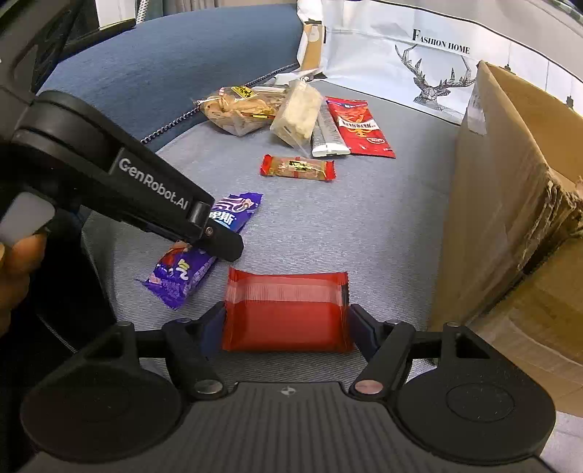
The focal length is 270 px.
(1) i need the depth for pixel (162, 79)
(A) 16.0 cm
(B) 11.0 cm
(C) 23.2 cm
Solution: C
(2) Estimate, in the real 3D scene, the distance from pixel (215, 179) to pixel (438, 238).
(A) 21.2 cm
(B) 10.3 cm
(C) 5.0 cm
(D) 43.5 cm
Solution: A
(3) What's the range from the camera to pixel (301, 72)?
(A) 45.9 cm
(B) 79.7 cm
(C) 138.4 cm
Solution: A
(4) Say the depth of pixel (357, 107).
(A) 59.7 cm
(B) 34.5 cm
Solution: B
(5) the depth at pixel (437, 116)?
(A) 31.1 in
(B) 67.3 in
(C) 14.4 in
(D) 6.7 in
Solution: C
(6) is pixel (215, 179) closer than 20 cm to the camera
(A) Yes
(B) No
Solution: B
